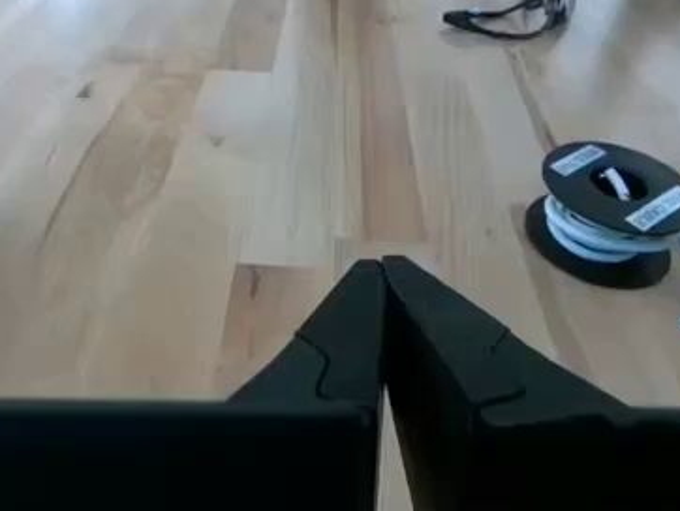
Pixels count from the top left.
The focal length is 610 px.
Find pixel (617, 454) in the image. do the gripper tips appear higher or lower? Higher
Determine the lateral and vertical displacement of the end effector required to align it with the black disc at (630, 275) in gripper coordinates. Right by 5.1 in, then down by 3.1 in
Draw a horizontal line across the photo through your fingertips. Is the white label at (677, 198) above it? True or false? True
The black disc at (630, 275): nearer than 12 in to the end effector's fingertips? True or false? True
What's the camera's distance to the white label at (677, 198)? 10.6 in
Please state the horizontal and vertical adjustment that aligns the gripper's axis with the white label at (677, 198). Right by 5.9 in, then down by 1.8 in
